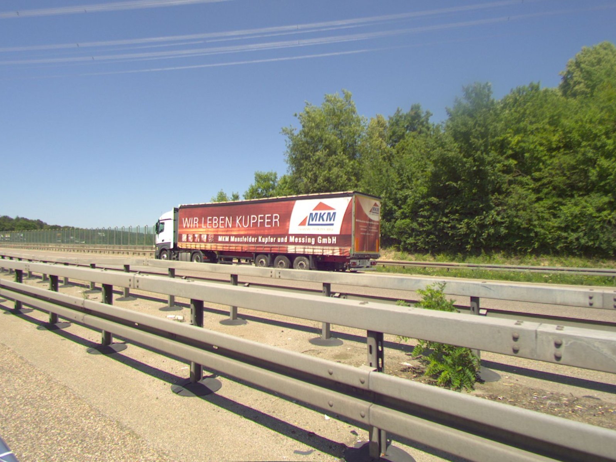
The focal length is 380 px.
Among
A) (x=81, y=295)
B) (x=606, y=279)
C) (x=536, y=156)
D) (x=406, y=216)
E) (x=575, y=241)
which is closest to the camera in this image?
(x=81, y=295)

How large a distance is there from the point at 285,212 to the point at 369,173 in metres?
12.3

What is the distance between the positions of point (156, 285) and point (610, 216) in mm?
23321

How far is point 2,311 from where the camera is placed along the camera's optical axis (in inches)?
286

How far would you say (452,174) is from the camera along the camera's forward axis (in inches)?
1076

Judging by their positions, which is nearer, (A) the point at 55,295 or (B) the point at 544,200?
(A) the point at 55,295

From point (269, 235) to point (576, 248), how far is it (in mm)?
17420

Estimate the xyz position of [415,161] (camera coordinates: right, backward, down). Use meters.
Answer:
(8.36, -30.70, -5.29)

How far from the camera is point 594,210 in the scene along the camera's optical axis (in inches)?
854

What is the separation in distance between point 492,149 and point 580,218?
20.0 ft

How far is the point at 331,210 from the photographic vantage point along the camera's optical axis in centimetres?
1794

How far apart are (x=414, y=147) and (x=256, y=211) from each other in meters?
17.4

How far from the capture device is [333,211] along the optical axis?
17.9 m

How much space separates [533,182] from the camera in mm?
24870

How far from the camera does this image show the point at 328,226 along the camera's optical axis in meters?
18.0

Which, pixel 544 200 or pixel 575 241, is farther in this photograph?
pixel 544 200

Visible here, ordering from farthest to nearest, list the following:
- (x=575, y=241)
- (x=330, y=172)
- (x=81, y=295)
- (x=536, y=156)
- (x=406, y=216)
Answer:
(x=330, y=172), (x=536, y=156), (x=575, y=241), (x=406, y=216), (x=81, y=295)

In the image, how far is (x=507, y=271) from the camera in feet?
68.3

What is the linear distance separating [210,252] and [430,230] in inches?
595

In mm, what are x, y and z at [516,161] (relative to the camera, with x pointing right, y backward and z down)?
(12731, -24727, -4182)

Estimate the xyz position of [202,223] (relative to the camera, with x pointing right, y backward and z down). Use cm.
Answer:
(-665, -2367, -49)

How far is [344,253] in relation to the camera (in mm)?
17372

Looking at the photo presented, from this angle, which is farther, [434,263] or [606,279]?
[434,263]
